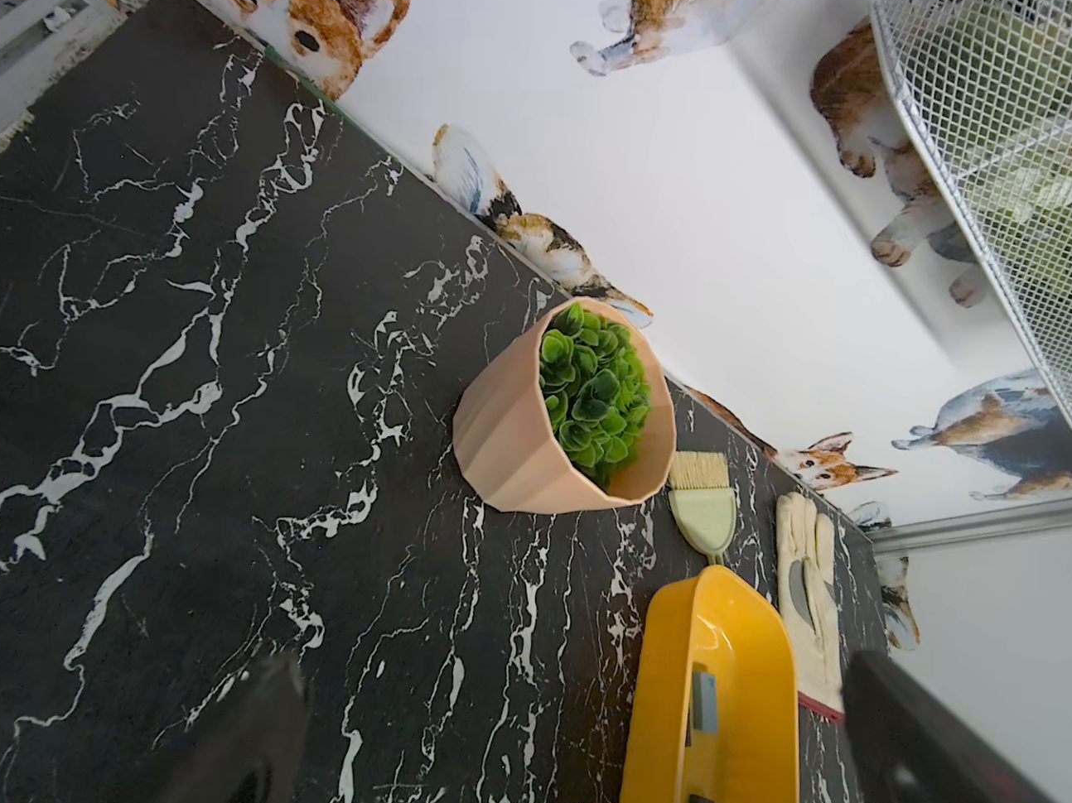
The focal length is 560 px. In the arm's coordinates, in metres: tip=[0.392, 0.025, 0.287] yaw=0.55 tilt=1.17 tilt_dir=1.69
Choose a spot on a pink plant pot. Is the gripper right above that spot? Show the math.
Pink plant pot: pixel (517, 466)
Where the gripper would land: (179, 697)
Gap right in the image ≈ 0.131 m
Gap up in the image ≈ 0.122 m
Image right, in the arm's axes = (cos(yaw), sin(yaw)) = (cos(0.55), sin(0.55)) = (0.853, 0.523)
Image up, in the arm's axes = (-sin(yaw), cos(yaw)) = (-0.523, 0.853)
Move = gap right × image right + gap up × image up = 0.131 × (0.853, 0.523) + 0.122 × (-0.523, 0.853) = (0.048, 0.173) m
Target = tip + move = (0.392, 0.025) + (0.048, 0.173) = (0.440, 0.198) m
Distance to move = √(0.048² + 0.173²) = 0.180 m
Lined up (within 0.02 m)? 0.180 ≥ 0.02, so no
